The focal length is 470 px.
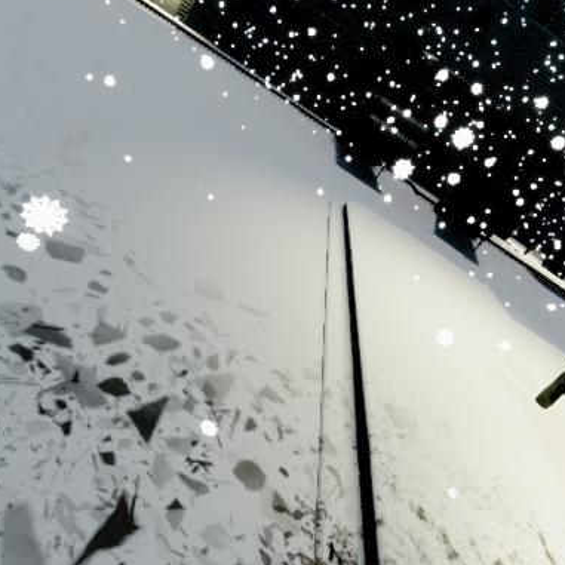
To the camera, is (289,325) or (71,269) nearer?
(71,269)

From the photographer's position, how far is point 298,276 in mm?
7581

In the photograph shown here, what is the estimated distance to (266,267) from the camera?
714cm

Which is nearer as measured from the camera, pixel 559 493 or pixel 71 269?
pixel 71 269

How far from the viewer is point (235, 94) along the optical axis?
1915 cm

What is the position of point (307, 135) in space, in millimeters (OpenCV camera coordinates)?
(1144, -6751, 21388)

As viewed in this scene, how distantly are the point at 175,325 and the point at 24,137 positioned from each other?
11.6ft

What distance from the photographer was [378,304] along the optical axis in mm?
7825

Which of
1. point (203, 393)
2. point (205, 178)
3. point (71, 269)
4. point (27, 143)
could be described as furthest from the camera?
point (205, 178)

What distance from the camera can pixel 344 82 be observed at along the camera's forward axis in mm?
29197

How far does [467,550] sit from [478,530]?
1.27ft

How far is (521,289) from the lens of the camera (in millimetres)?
20198

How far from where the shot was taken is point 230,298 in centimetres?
577

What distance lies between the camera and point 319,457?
4.36m

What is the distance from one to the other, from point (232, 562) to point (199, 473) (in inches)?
25.1

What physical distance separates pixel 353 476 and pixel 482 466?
1.98 metres

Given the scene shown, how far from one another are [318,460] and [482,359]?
536cm

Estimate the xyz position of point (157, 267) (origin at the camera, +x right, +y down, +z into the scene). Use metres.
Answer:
(-1.43, -0.18, 5.41)

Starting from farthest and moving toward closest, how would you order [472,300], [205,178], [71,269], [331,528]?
[472,300], [205,178], [71,269], [331,528]

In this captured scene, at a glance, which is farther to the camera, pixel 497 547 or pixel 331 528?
pixel 497 547

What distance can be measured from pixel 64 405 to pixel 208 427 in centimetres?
101

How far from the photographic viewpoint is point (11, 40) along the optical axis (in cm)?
879

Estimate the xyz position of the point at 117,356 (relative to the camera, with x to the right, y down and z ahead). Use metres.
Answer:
(-1.37, 0.61, 3.96)
